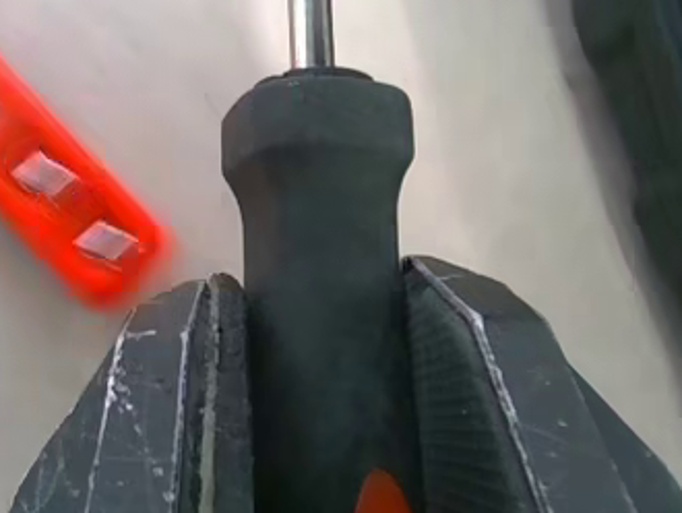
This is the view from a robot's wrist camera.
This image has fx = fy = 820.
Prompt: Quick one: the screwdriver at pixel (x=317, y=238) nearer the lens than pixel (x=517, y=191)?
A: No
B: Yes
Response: B

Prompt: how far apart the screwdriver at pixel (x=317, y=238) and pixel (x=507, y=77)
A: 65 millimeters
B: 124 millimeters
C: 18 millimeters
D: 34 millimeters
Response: A

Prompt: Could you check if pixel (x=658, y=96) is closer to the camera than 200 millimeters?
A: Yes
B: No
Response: A

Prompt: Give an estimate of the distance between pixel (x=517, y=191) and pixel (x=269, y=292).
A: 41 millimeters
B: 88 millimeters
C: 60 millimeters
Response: C

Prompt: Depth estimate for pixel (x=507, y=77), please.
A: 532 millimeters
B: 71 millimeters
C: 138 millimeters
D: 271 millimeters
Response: C

